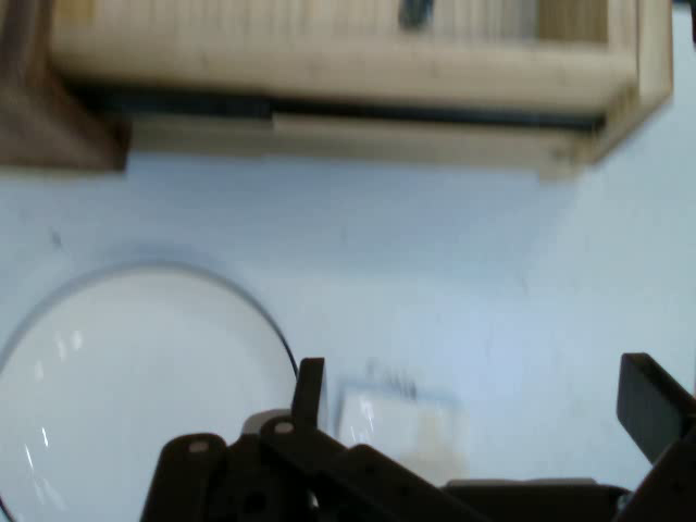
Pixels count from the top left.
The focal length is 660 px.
So how far away from us is pixel column 396, row 121 in this picture, in m? Tell me briefly.
The camera is 0.369 metres from pixel column 396, row 121.
How far off is pixel column 56, row 89 from pixel column 35, row 285, in m? Tell me briefly.
About 0.145 metres apart.
depth from camera for pixel column 35, row 285
[m] Tell me briefly.
Close to 0.420 metres.
distance pixel column 343, row 178 and pixel column 278, row 248
[m] Tell me briefly.
~0.062 metres
Tell which is farther away: pixel column 343, row 178 or pixel column 278, row 422. Tell me briefly.
Pixel column 343, row 178 sits farther back.
